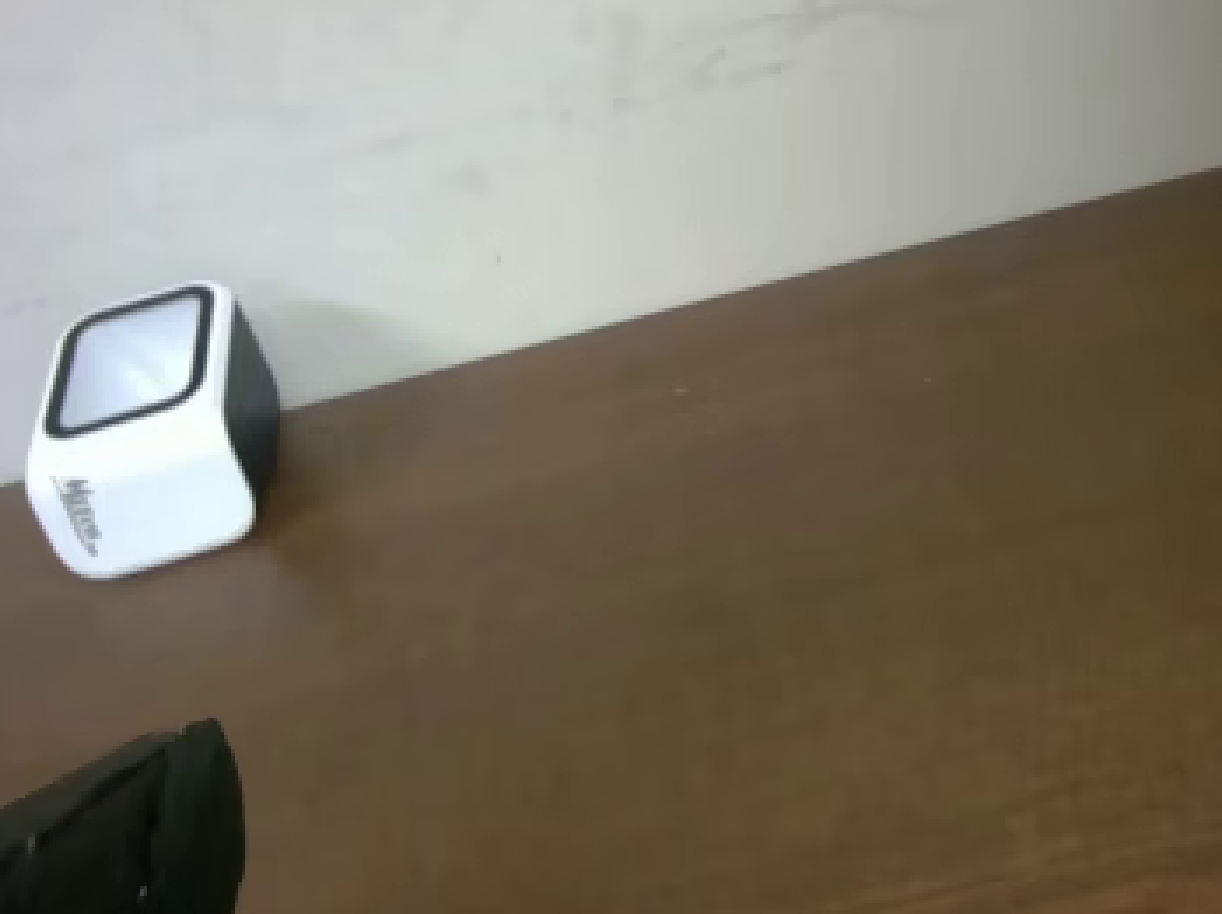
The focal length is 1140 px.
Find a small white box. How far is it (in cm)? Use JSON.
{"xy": [162, 411], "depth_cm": 50.1}
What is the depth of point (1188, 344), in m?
0.48
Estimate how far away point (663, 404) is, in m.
0.54
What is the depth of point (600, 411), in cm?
55.2
